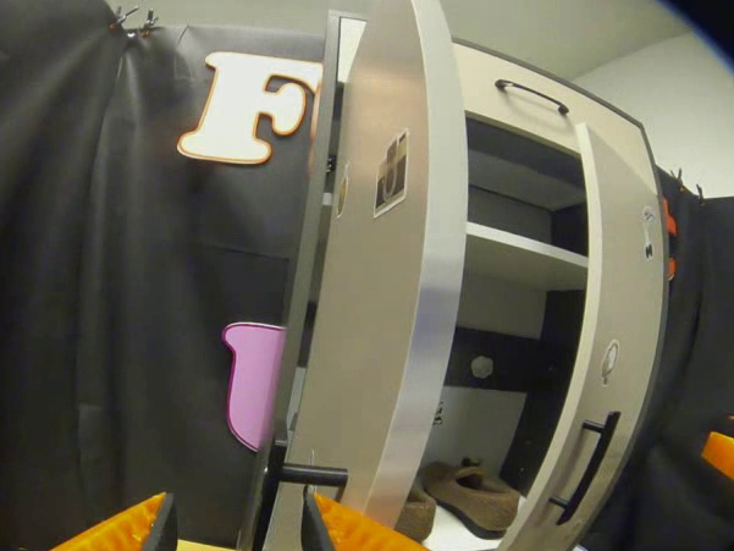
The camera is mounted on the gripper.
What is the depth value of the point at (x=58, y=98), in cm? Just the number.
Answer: 43.1
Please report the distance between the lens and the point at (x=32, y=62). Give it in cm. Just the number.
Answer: 32.9
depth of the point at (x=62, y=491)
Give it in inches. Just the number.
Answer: 18.4
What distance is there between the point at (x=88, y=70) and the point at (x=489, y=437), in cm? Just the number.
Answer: 109.6
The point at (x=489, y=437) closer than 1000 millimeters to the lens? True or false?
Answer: True.
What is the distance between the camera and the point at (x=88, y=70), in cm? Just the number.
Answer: 50.6
